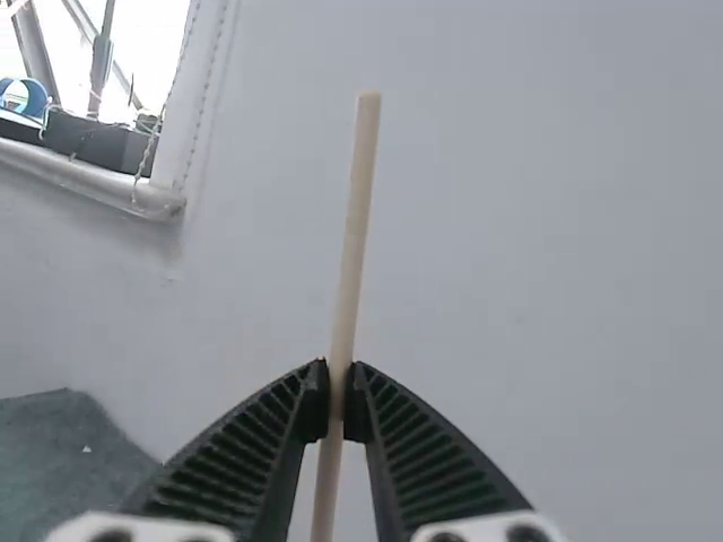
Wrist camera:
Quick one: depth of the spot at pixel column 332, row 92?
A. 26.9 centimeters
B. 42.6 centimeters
B
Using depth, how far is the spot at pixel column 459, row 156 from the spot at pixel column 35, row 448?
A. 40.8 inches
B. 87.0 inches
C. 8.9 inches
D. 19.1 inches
D
